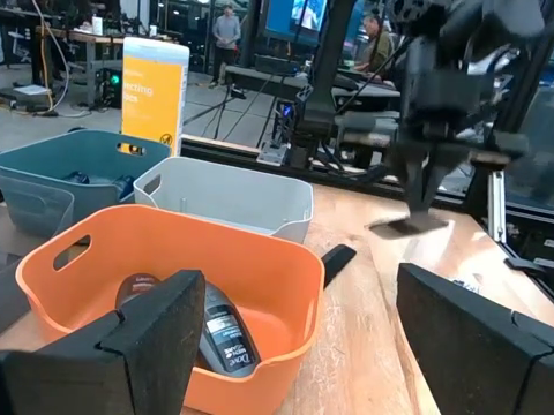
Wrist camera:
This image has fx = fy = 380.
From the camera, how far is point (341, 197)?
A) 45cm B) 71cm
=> B)
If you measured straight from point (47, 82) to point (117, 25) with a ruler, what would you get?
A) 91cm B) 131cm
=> A)
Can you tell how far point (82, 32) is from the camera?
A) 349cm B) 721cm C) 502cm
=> A)
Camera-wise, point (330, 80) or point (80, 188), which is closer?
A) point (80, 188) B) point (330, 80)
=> A)
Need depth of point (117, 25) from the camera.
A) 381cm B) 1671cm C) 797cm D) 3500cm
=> A)
